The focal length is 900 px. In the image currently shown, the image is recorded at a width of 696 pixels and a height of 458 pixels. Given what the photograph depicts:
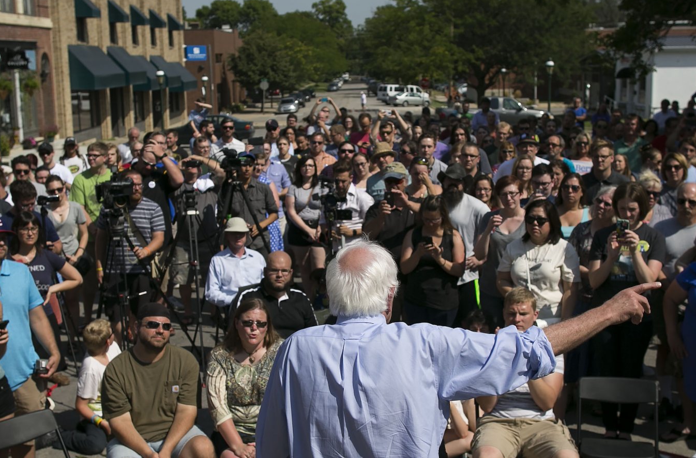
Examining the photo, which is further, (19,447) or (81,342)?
(81,342)

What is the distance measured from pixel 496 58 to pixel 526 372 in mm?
40309

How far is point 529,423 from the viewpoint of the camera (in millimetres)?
5034

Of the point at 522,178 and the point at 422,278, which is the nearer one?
the point at 422,278

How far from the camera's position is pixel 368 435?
8.88ft

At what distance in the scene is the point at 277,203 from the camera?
9018 mm

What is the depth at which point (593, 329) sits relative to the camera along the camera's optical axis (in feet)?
9.25

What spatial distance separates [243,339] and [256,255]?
2352 millimetres

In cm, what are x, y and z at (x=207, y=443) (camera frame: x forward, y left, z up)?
(493, 78, -119)

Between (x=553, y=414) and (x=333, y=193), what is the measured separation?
385cm

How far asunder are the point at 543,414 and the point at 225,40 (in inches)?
2460

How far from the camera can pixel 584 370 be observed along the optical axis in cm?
636

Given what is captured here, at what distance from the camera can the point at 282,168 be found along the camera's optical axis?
10.2m

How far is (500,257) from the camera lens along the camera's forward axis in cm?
661

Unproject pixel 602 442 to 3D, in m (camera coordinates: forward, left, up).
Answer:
(5.26, -1.50, -1.26)

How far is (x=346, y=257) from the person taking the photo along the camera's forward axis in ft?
9.45

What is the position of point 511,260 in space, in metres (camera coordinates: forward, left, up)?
(6.20, -1.13, -0.22)

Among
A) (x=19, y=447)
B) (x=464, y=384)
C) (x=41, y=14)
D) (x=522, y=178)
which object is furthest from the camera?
(x=41, y=14)

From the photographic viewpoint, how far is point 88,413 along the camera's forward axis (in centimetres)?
559

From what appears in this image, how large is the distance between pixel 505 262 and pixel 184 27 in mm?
51913

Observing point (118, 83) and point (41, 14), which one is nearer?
point (41, 14)

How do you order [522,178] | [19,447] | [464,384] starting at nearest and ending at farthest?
1. [464,384]
2. [19,447]
3. [522,178]

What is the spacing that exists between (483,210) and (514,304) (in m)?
2.22
